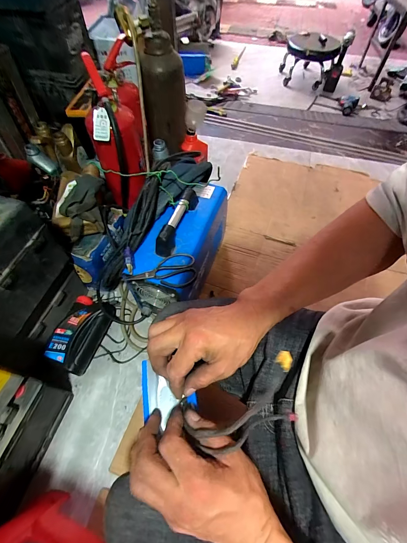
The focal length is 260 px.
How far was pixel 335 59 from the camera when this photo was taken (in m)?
1.67

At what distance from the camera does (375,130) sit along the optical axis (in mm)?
1367

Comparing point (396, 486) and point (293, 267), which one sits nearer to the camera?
point (396, 486)

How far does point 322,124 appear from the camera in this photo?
4.596 feet

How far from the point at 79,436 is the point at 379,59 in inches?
116.35

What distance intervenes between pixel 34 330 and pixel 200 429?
21.40 inches

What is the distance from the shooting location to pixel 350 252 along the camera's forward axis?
0.32 m

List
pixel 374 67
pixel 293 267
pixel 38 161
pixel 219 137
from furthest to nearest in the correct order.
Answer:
pixel 374 67 > pixel 219 137 > pixel 38 161 > pixel 293 267

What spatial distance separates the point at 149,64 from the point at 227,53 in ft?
5.41

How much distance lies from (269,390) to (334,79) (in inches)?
81.79

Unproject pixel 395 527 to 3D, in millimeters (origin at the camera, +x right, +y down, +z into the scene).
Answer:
(147, 196, 198)

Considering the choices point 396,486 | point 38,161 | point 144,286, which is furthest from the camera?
point 38,161

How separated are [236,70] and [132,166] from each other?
159.3 centimetres

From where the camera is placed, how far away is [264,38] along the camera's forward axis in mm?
2219

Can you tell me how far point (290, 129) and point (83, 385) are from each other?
56.00 inches

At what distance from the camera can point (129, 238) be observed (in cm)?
61.0

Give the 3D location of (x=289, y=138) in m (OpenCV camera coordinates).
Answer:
(0.426, -0.658, 1.307)

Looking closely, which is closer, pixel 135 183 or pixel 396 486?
pixel 396 486

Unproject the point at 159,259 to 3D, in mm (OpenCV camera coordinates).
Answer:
(-106, -27, 622)

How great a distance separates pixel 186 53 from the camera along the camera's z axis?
5.640 feet

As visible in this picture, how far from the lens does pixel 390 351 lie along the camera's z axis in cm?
26.5

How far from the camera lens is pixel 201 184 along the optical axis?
0.73m

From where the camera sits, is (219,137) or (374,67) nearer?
(219,137)
